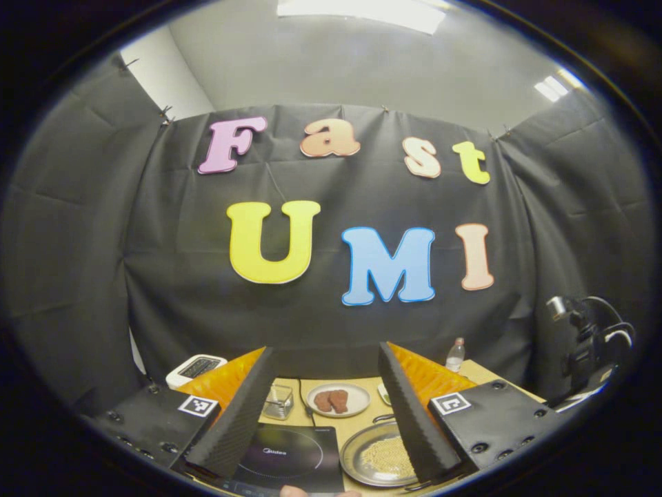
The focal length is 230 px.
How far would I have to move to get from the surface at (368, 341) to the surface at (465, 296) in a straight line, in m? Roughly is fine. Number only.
0.46
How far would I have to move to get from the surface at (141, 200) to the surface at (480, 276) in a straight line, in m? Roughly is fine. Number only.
1.57
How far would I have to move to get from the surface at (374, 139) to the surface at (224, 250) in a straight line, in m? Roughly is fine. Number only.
0.84
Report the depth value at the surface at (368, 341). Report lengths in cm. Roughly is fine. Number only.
78
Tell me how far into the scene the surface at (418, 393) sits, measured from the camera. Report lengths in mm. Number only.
80
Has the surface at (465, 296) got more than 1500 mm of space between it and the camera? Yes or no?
No.
